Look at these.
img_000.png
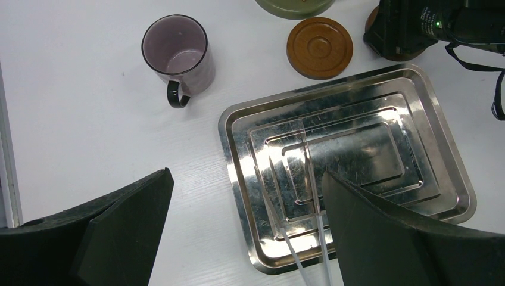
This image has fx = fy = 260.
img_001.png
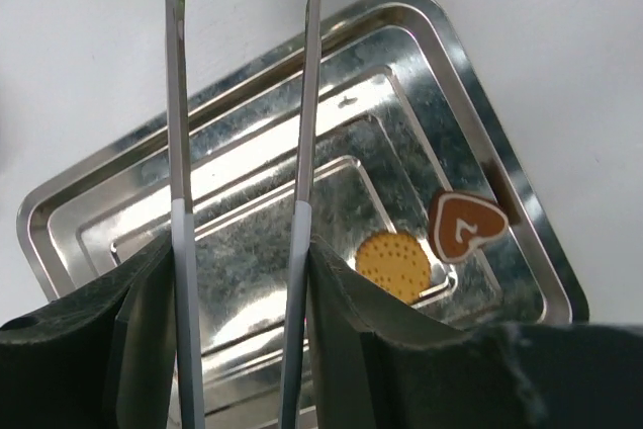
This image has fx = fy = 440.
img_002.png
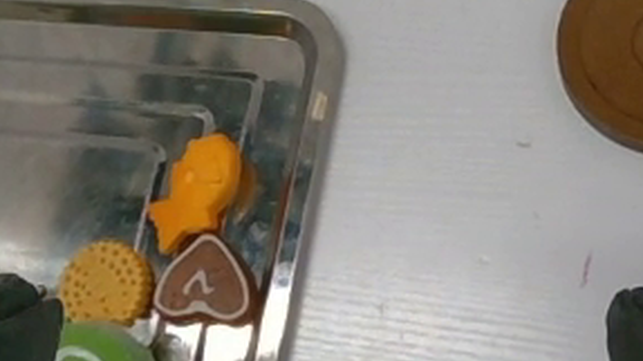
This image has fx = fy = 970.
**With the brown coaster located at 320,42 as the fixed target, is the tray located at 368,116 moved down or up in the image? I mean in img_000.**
Up

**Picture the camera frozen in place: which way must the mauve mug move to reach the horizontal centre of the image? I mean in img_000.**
Right

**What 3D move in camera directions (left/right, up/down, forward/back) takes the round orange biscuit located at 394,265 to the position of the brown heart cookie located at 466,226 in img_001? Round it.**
Right by 4 centimetres / up by 3 centimetres / back by 1 centimetre

